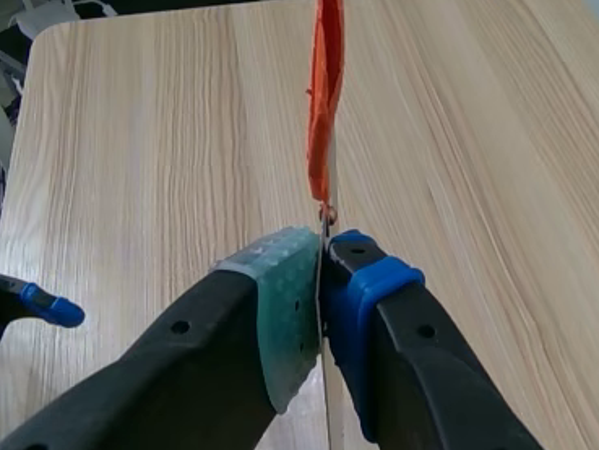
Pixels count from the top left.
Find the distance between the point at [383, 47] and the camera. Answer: About 66 cm.
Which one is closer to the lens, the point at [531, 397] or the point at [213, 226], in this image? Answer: The point at [531, 397] is the nearer one.
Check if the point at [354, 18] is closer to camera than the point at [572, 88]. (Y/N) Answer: N
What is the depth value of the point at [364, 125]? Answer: It's roughly 58 cm from the lens.
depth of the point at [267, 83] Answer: Depth: 63 cm.
